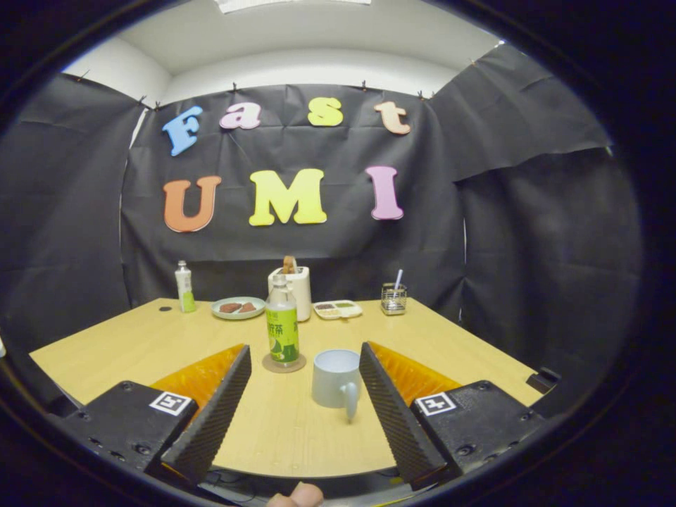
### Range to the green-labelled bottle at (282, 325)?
From where the picture was taken, the green-labelled bottle at (282, 325) is about 39.2 cm away.

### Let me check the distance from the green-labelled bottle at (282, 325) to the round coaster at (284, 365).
The distance from the green-labelled bottle at (282, 325) to the round coaster at (284, 365) is 10.4 cm.

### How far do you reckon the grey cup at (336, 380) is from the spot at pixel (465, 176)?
In the real scene, the grey cup at (336, 380) and the spot at pixel (465, 176) are separated by 116.3 cm, point to point.

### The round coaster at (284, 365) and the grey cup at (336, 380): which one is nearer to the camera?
Between the round coaster at (284, 365) and the grey cup at (336, 380), the one closer to the camera is the grey cup.

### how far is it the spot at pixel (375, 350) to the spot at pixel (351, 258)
From the spot at pixel (375, 350) to the spot at pixel (351, 258) it is 87.4 cm.

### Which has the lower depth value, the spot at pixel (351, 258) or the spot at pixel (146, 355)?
Comparing how far the spot at pixel (351, 258) and the spot at pixel (146, 355) are from the camera, the nearer is the spot at pixel (146, 355).

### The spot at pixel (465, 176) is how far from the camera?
In camera coordinates, the spot at pixel (465, 176) has a depth of 96.4 cm.

